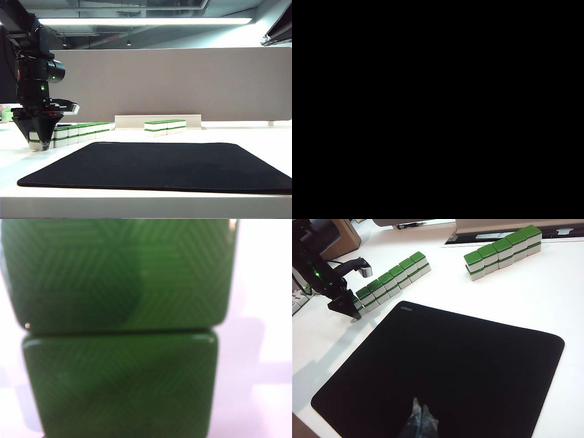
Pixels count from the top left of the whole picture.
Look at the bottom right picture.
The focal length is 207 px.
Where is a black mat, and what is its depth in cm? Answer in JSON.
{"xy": [447, 374], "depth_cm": 33.4}
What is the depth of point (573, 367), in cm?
28.1
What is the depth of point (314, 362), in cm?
47.3
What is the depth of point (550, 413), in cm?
25.5
